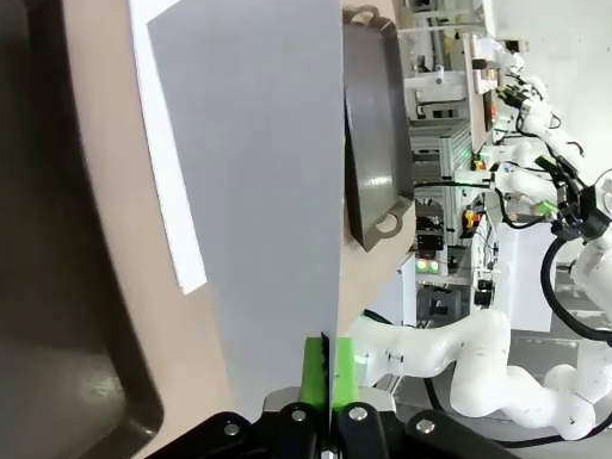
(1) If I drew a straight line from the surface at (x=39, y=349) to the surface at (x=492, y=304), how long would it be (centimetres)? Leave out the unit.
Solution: 251.9
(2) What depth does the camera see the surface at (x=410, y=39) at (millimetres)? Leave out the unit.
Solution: 3645
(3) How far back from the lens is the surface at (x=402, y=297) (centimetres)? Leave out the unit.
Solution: 231.0
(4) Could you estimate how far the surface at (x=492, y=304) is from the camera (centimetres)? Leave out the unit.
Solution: 238.7
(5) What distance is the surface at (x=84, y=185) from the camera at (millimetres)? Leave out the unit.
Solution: 274
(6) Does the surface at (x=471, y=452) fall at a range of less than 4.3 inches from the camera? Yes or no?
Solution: yes
